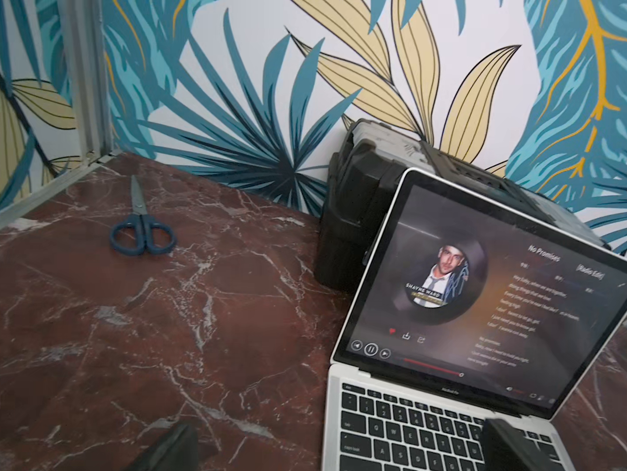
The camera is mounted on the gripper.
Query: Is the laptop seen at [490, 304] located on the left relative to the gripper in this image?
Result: no
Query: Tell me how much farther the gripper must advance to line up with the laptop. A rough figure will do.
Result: 20 cm
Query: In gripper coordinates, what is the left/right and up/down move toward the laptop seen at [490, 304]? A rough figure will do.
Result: right 16 cm, then down 9 cm
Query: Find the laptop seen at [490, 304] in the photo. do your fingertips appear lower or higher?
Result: lower
